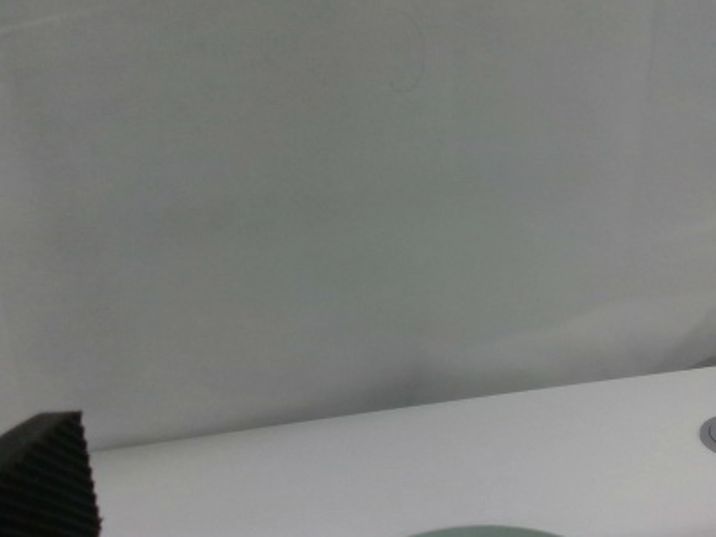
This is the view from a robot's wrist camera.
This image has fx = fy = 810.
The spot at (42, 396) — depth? 61.8 cm
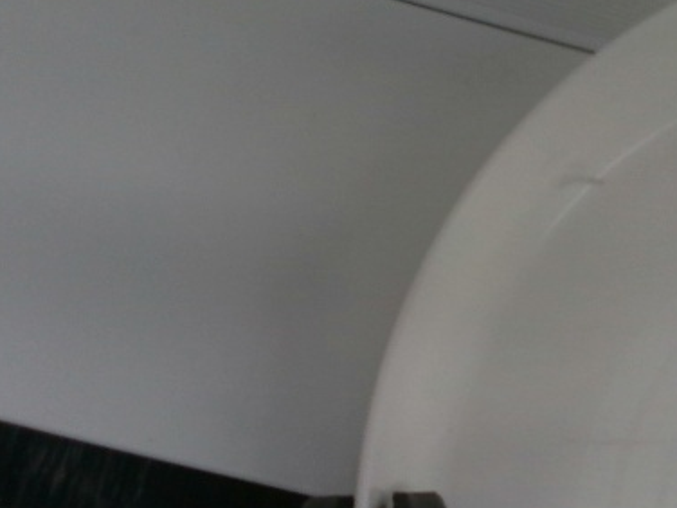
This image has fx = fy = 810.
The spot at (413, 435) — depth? 14.5 cm
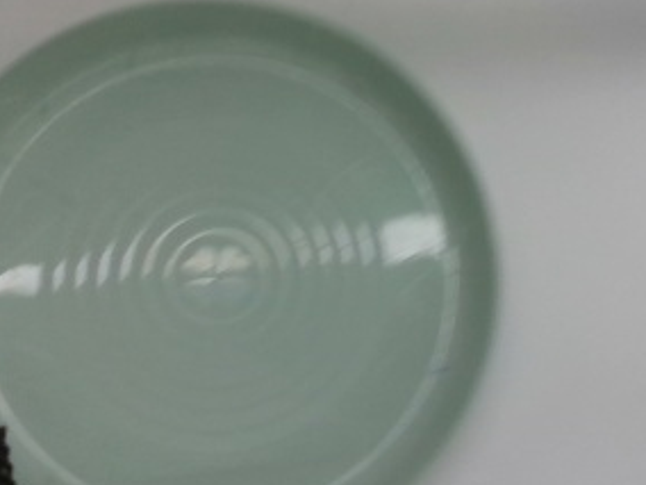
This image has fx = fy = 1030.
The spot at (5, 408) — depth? 33.1 cm
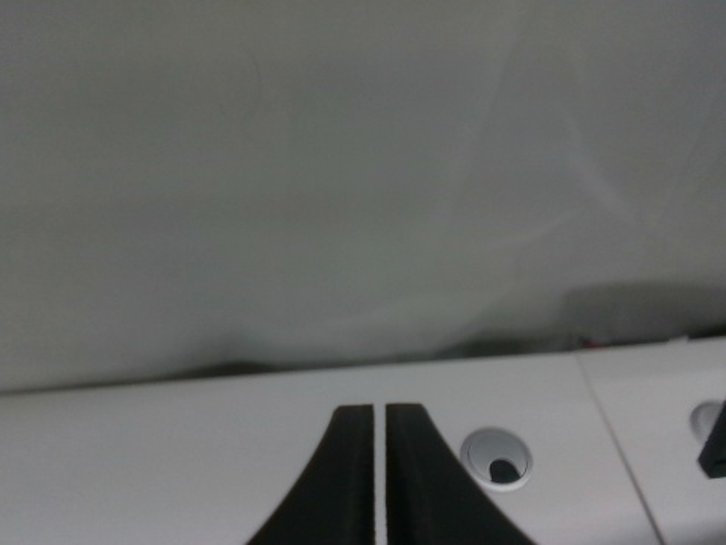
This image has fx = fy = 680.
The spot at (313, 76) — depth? 44.2 cm
